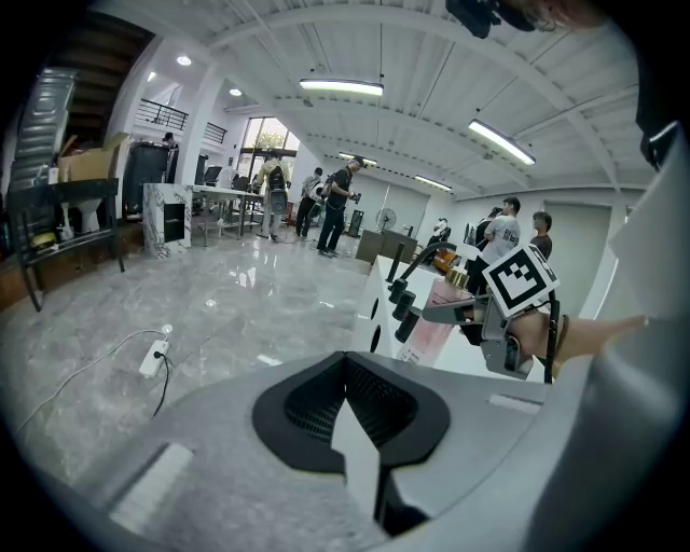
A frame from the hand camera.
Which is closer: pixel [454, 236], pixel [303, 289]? pixel [303, 289]
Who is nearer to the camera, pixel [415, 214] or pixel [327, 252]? pixel [327, 252]
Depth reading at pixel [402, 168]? 4.26 m
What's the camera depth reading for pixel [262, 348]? 0.86 m
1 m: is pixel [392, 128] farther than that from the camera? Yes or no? yes
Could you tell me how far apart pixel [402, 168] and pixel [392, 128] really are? 1.74 m
